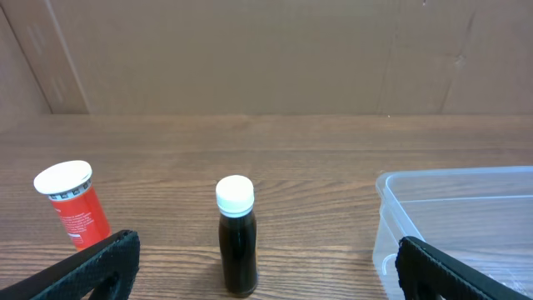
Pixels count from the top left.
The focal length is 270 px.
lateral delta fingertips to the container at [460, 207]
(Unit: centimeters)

right: 19.0

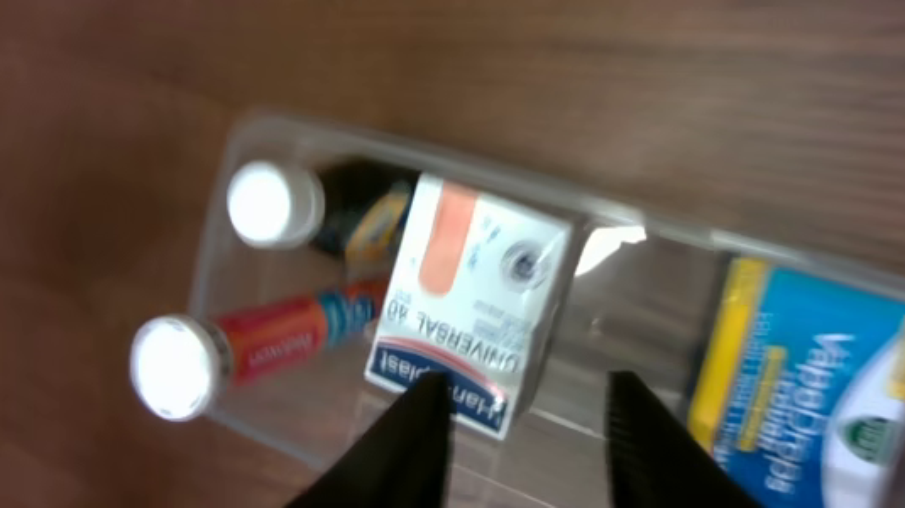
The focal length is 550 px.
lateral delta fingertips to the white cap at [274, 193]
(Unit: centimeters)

left: 9.1

